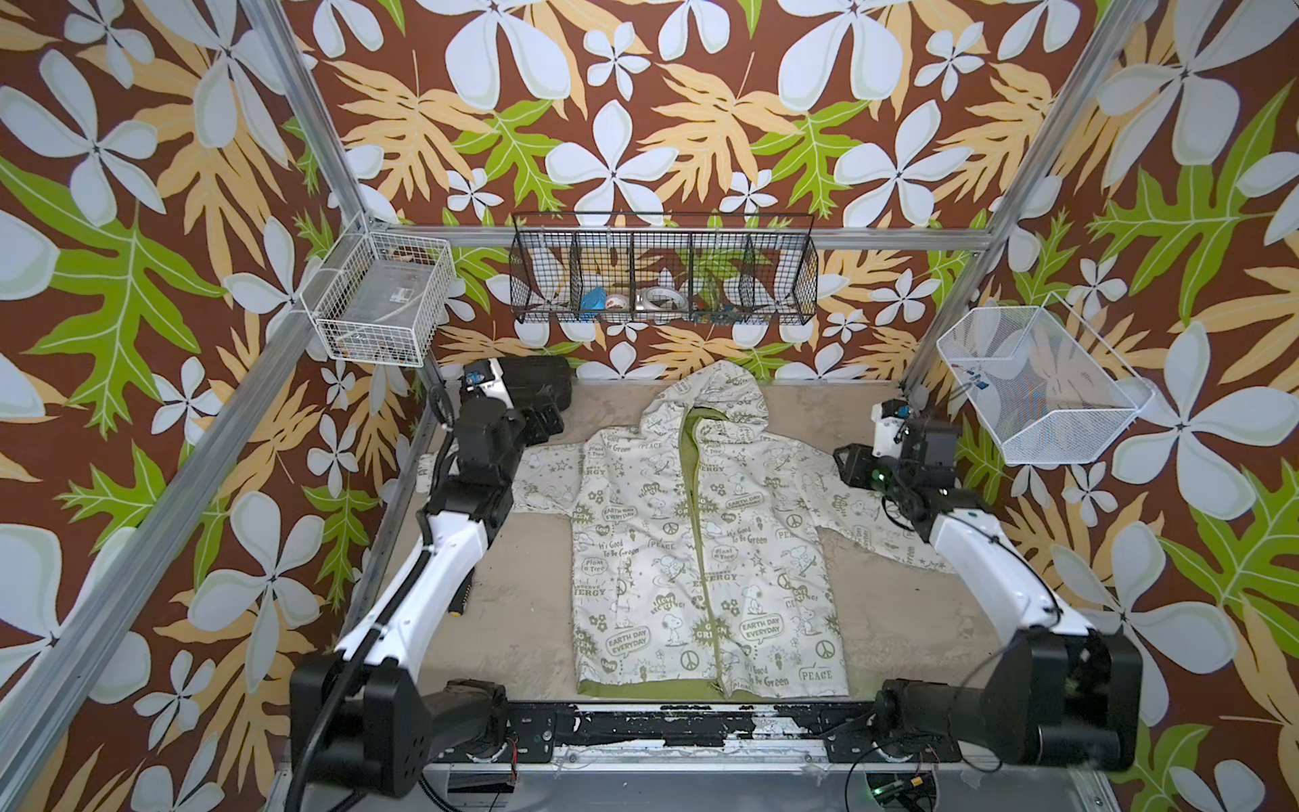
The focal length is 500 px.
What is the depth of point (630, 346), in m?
1.188
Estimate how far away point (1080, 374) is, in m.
0.768
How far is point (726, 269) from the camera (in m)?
0.993
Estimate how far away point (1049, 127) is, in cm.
80.8
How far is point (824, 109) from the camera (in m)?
0.796
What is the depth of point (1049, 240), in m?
0.839
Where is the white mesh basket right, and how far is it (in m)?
(1049, 390), 0.830 m
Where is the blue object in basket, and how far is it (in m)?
(597, 299), 0.944 m
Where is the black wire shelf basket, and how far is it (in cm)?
(592, 266), 97.7 cm
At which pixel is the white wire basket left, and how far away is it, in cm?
(384, 299), 87.3 cm
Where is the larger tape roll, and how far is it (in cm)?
(674, 299), 99.3 cm
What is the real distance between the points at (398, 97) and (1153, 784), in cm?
145.8
